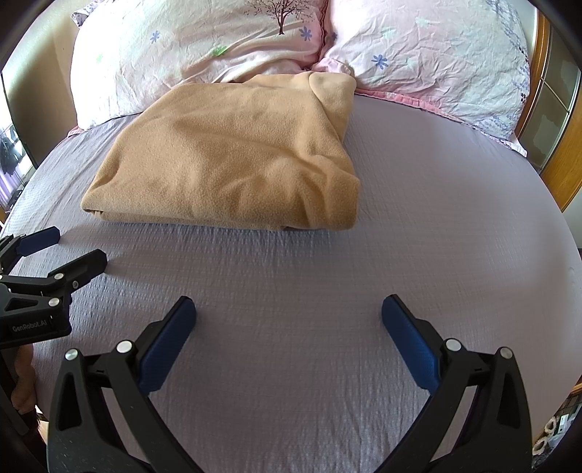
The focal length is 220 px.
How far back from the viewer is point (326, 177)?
0.409 ft

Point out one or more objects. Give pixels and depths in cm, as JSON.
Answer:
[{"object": "lilac sheet", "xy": [437, 218], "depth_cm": 16.8}]

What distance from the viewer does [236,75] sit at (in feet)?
0.85

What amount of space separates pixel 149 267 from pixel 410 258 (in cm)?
19.1

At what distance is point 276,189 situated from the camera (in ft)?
0.40

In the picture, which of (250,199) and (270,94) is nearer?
(250,199)

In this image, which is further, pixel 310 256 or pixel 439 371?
pixel 310 256

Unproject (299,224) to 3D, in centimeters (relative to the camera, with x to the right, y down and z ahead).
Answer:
(0.5, -0.9, 12.5)

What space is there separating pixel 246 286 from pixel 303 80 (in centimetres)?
22.2

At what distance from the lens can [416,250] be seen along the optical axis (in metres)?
0.15

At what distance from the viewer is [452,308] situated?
0.414 ft

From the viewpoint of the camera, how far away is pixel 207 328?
0.12 m

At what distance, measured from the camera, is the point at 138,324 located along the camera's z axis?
0.12 m

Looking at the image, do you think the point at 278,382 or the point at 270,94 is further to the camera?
the point at 270,94

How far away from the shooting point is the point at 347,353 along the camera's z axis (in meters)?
0.11

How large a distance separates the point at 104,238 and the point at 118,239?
0.068 feet

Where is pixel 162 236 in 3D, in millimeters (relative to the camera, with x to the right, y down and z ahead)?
(-99, -3, 154)
